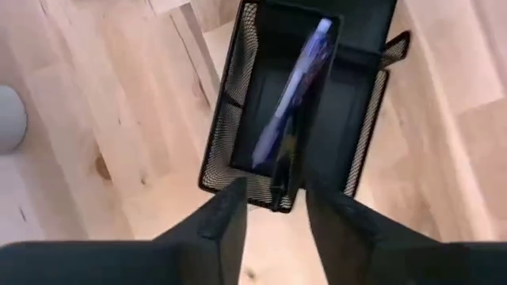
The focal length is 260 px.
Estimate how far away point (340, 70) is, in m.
0.22
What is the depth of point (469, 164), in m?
0.22
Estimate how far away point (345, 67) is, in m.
0.22
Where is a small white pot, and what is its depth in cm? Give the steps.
Pixel: (13, 114)
Opposite edges: (13, 90), (13, 150)
Size in pixels = 150 − 90 = 60 px
Real size ≈ 5.7 cm
Depth = focal length × real size ÷ size in pixels = 260 × 5.7 ÷ 60 = 24.7 cm
